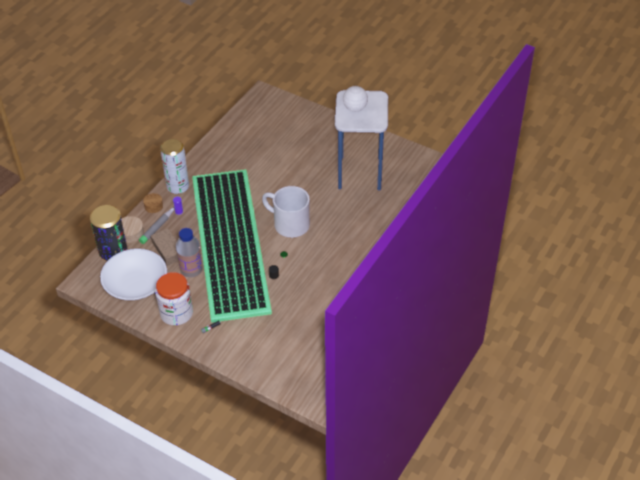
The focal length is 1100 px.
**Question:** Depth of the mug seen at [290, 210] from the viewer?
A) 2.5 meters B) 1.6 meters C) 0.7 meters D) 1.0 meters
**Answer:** A) 2.5 meters

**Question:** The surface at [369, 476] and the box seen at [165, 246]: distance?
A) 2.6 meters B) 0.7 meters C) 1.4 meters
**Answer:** B) 0.7 meters

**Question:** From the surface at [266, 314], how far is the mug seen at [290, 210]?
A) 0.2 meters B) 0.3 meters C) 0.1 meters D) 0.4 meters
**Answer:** B) 0.3 meters

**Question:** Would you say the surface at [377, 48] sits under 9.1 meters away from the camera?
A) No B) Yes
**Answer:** B) Yes

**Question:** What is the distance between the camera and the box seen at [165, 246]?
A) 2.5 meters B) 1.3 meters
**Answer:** A) 2.5 meters

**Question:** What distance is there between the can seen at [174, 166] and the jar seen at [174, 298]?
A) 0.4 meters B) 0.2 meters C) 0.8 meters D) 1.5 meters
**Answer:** A) 0.4 meters

